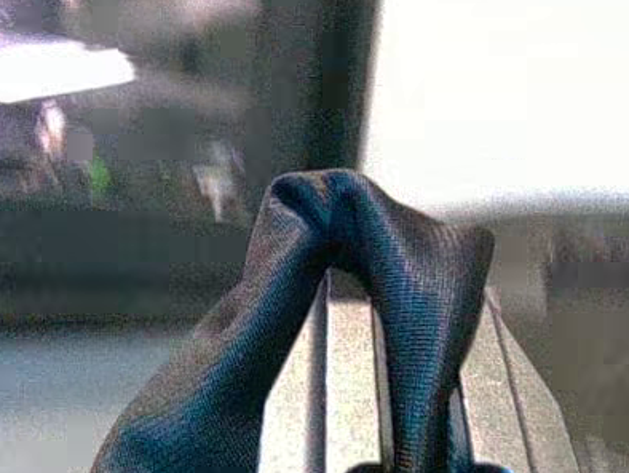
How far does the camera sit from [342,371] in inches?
2.96

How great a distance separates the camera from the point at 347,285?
0.091 metres

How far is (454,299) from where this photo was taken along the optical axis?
0.081 meters

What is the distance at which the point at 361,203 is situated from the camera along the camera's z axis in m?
0.094

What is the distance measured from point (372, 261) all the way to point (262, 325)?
0.057 feet

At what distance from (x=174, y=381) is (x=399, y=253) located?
35 mm

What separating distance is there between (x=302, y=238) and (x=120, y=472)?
0.039m

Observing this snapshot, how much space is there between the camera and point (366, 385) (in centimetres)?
7.3

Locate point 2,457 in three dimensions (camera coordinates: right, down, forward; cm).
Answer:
(-23.5, 16.6, 50.7)

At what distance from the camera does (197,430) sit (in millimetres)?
86

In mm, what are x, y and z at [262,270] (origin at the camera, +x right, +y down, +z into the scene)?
(-8, 5, 96)

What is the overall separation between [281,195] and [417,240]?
0.027 m

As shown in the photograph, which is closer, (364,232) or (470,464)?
(470,464)

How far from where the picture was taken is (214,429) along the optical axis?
8.6cm

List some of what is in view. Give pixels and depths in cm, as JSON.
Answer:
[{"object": "fabric", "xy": [353, 264], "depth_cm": 9.4}]

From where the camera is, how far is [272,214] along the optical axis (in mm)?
104
